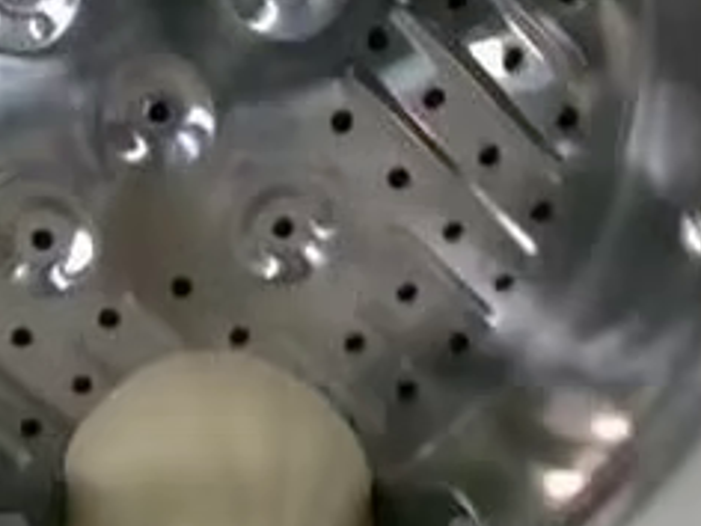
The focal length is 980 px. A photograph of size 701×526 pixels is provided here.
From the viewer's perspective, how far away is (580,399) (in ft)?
0.924

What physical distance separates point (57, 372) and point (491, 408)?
0.436 ft

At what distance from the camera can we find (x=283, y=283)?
0.959 ft

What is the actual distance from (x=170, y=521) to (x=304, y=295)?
0.339 feet

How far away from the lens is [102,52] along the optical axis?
25.9 cm

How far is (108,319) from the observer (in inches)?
11.47

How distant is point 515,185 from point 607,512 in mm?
95

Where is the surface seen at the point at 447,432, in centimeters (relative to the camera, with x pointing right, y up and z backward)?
(2.8, -5.3, -31.3)

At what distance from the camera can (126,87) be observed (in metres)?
0.263

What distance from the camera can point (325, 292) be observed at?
0.296 meters

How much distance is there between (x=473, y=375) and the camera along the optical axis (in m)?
0.311

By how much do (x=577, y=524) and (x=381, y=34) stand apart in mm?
139

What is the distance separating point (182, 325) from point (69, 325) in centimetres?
3.4

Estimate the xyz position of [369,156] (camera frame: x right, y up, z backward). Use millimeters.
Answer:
(4, 30, -284)

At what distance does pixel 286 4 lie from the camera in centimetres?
26.5

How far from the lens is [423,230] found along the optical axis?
29.5 cm

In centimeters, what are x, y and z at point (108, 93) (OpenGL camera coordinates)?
(-6.8, 4.7, -26.3)

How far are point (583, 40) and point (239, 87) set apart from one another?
9.5 centimetres
